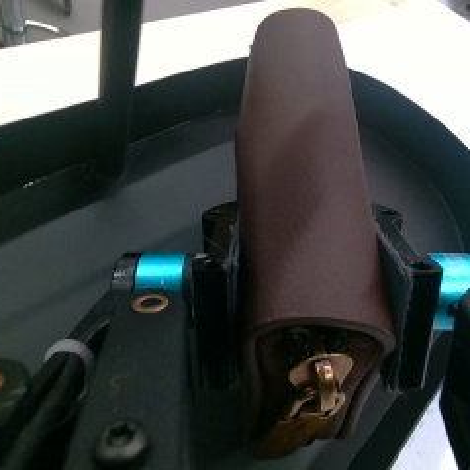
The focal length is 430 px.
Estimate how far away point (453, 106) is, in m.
0.31
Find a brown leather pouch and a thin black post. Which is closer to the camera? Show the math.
Brown leather pouch: at (320, 339), depth ≈ 8.4 cm
Thin black post: at (108, 161), depth ≈ 16.8 cm
Depths: 8.4 < 16.8
Answer: brown leather pouch
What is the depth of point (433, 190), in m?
0.23
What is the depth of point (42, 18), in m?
1.28
